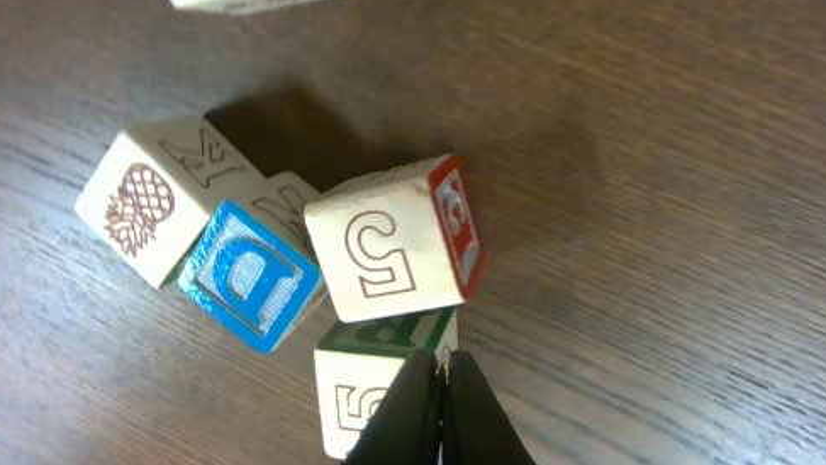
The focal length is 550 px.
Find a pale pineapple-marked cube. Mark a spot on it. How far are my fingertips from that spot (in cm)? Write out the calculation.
Where the fingertips would meet: at (436, 377), depth: about 9.5 cm
Pale pineapple-marked cube: at (173, 167), depth: about 13.4 cm
Forward = object depth - fingertip depth = 13.4 - 9.5 = 3.9 cm
Right of the fingertips: about -6.4 cm
Down from the fingertips: about -3.7 cm
Straight-line distance = sqrt(forward^2 + right^2 + down^2) = sqrt(3.9^2 + (-6.4)^2 + (-3.7)^2) = 8.4 cm
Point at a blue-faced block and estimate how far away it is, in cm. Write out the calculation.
Position in the image: (248, 277)
Edges: (200, 238), (299, 315)
Size in the image = sqrt((299 - 200)^2 + (315 - 238)^2) = 125 px
Physical size: about 3.0 cm
Distance = focal length * physical size / size in the image = 550 * 3.0 / 125 = 13.2 cm
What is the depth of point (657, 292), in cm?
13.9
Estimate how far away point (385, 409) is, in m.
0.07
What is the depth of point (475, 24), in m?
0.14
